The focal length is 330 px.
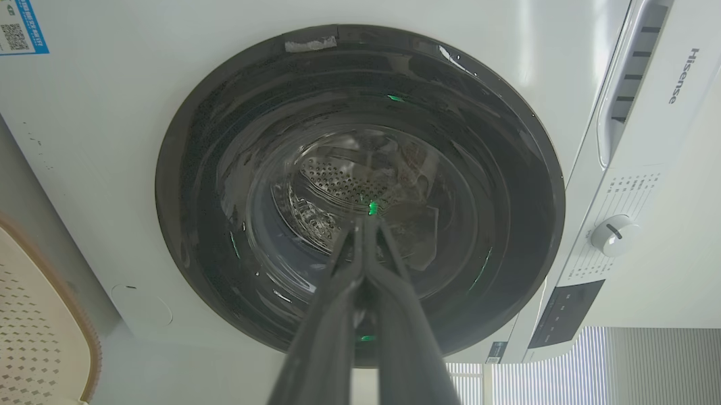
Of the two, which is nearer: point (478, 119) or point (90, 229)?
point (478, 119)

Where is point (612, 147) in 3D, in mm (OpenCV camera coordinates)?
(293, -64, 370)

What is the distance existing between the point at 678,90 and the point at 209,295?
0.625 meters

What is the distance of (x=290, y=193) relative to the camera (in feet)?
1.557

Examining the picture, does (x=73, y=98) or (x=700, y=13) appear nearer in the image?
(x=700, y=13)

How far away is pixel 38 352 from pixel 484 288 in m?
0.569

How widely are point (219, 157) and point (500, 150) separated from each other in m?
0.319

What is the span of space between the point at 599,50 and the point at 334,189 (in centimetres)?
34.1

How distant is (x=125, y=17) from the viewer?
0.356m

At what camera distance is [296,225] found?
0.506 meters

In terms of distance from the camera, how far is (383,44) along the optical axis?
316mm

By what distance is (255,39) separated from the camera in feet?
1.139

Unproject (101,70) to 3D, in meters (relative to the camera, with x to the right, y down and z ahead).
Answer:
(-0.302, -0.154, 0.388)

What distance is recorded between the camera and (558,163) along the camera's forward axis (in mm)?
353

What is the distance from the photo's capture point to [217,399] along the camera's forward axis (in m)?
0.926

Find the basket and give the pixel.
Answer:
(15, 324)

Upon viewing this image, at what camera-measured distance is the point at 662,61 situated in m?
0.315

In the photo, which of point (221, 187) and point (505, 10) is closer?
point (505, 10)
